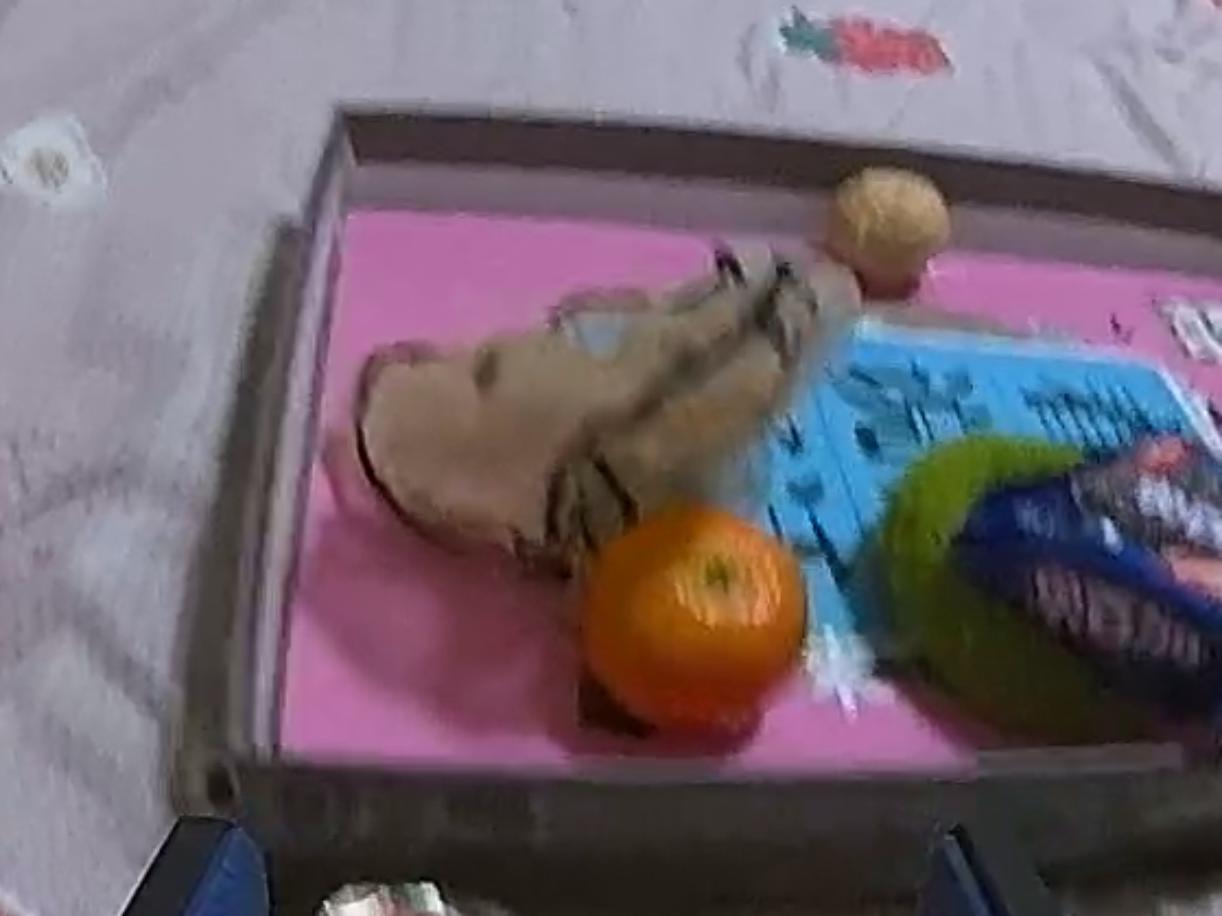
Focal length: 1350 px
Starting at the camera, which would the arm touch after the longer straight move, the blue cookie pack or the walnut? the walnut
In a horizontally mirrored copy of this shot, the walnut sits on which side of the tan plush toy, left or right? left
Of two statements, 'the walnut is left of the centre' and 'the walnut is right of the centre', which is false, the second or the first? the first
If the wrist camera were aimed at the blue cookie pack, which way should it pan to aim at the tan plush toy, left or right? left
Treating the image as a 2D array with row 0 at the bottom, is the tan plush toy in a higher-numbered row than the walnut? no
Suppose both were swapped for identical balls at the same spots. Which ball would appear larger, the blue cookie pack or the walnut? the blue cookie pack
